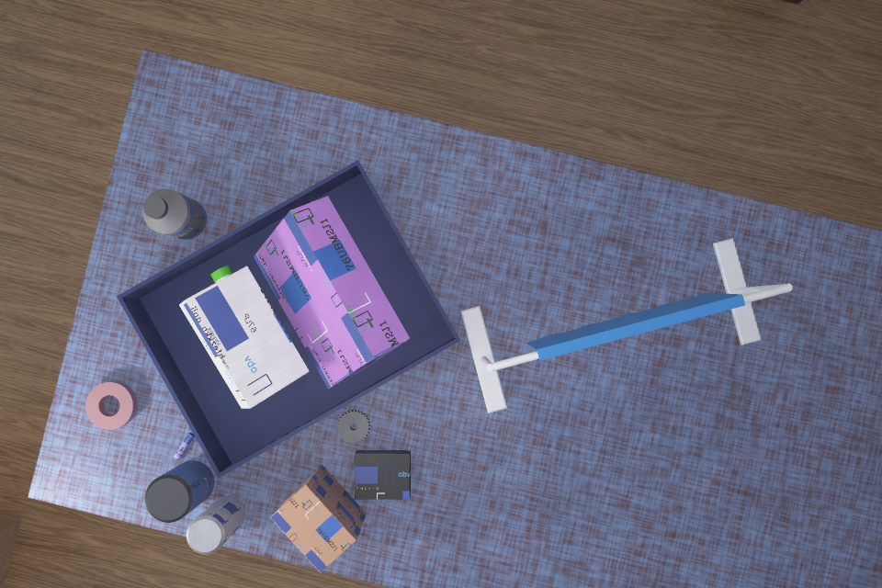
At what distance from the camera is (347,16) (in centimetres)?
226.0

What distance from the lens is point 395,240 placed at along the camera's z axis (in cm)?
130.7

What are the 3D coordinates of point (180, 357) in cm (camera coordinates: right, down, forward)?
(-39.6, 9.7, 130.3)

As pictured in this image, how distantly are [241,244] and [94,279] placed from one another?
9.11 inches

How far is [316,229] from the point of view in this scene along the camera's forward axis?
114.0 centimetres

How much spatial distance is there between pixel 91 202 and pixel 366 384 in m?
1.299

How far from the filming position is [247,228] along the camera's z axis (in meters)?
1.245

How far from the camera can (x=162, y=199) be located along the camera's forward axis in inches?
45.88

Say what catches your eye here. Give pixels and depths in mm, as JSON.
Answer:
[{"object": "can", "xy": [216, 525], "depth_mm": 1167}]

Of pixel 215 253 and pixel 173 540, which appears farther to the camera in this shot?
pixel 173 540

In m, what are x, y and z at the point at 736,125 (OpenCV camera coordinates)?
(0.777, -0.443, 2.252)

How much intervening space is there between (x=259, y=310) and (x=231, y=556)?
126.8cm

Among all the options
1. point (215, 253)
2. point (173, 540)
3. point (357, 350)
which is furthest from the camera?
point (173, 540)

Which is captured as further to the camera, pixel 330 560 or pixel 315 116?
pixel 315 116

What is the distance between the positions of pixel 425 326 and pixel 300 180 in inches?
11.59

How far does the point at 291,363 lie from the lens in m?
1.196

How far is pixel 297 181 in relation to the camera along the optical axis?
131.2 cm

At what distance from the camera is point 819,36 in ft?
7.406
